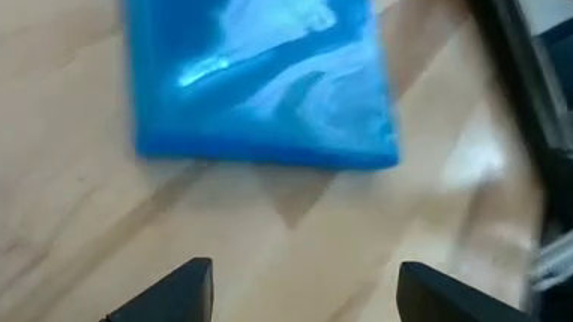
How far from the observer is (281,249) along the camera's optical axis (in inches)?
6.90

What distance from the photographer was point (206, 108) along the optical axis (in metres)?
0.150

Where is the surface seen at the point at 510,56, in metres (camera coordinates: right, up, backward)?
(0.188, 0.088, -0.421)

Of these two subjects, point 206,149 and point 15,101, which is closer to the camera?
point 15,101

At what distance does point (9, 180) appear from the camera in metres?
0.111

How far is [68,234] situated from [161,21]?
6.8cm

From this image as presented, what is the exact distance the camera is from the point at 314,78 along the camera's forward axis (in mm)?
195

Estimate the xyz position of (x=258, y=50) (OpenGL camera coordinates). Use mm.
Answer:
(-10, 39, -174)

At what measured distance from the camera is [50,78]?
126 millimetres

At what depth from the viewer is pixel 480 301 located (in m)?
0.083

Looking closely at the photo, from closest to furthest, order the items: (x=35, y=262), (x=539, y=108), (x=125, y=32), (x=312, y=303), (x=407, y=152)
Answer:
(x=35, y=262) → (x=125, y=32) → (x=312, y=303) → (x=407, y=152) → (x=539, y=108)

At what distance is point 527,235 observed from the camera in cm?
39.7

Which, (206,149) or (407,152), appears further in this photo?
(407,152)

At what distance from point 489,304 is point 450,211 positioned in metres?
0.221

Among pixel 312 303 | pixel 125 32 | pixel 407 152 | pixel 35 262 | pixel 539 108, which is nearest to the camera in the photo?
pixel 35 262

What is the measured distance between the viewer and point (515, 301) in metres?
0.343

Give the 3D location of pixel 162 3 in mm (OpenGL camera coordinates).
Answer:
(-37, 47, -148)

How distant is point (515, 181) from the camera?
40.4cm

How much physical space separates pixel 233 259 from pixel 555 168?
1.270 ft

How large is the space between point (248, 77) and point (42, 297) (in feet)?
0.308

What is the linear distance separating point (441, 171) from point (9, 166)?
0.244 metres

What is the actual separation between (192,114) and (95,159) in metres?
0.031
